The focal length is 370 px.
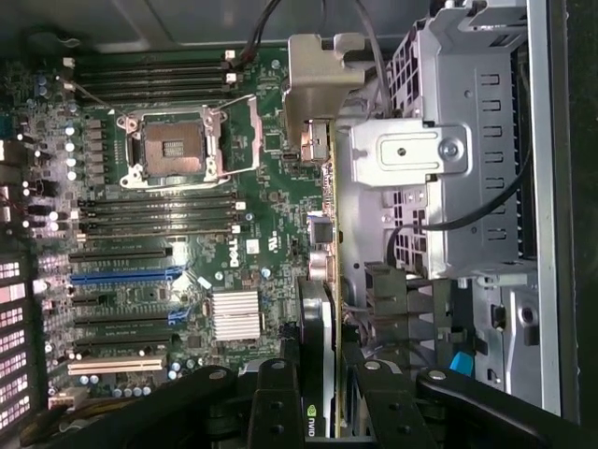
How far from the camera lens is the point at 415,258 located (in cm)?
30.6

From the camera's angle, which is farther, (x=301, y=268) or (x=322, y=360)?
(x=301, y=268)

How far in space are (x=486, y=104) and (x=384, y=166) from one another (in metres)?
0.090

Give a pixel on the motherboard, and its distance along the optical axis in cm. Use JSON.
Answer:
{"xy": [271, 249], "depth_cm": 35.0}

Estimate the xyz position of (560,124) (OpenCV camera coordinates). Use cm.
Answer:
(14.7, -5.9, 20.4)

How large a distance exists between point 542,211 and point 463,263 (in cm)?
7.5

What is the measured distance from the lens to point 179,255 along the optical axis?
13.70 inches

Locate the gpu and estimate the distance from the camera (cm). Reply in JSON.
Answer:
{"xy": [317, 312], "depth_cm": 13.7}

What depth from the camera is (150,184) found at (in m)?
0.345

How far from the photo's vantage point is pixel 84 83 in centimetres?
33.7

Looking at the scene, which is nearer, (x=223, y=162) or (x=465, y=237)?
(x=465, y=237)

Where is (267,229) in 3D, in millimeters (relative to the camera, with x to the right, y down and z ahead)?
(-29, 1, 350)

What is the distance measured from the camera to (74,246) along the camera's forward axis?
1.133 ft

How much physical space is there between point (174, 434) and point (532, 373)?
250 mm

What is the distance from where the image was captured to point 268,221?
13.77 inches

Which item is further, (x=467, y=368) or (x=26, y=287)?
(x=26, y=287)

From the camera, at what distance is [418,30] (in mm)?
273

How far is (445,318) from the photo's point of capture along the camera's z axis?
0.273 m

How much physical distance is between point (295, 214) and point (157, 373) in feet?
0.658
